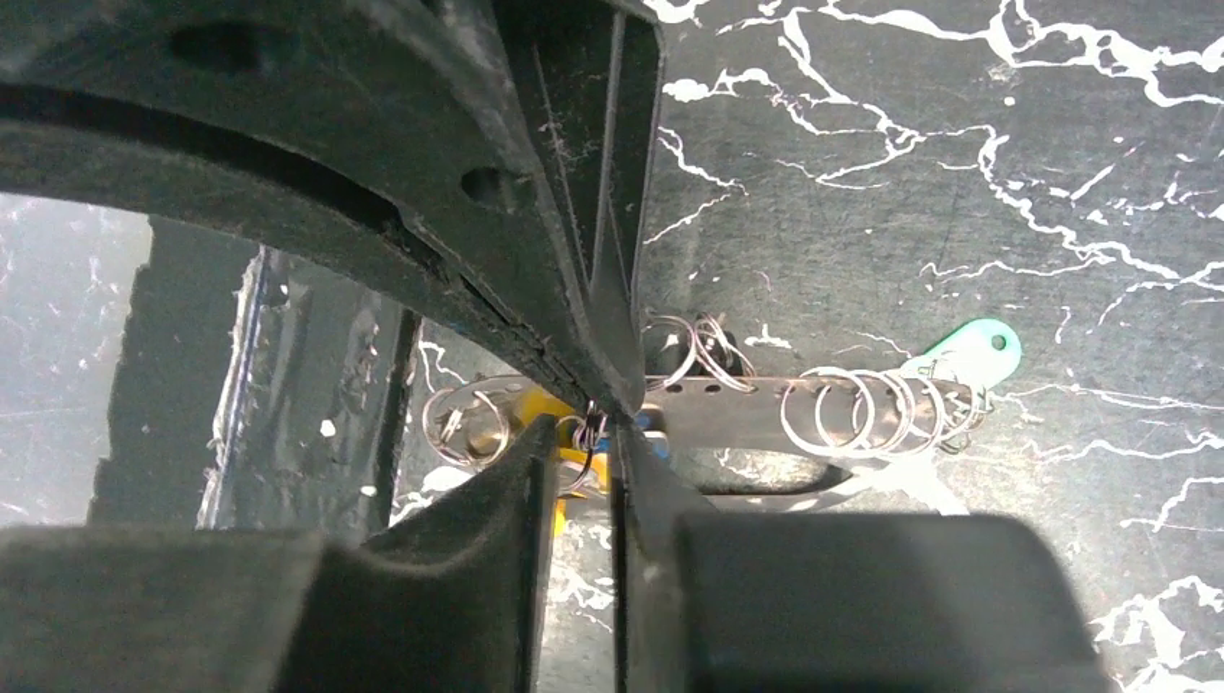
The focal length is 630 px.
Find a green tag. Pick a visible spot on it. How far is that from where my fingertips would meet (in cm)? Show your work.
Where the fingertips would meet: pixel (580, 427), depth ≈ 14.9 cm
Green tag: pixel (975, 357), depth ≈ 22.0 cm
Forward = object depth - fingertip depth = 22.0 - 14.9 = 7.1 cm
Right of the fingertips ≈ 13.6 cm
Down from the fingertips ≈ -1.6 cm
Straight-line distance = sqrt(forward^2 + right^2 + down^2) = sqrt(7.1^2 + 13.6^2 + (-1.6)^2) = 15.4 cm
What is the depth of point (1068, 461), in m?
0.213
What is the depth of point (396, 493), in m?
0.241
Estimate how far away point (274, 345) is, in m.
0.253
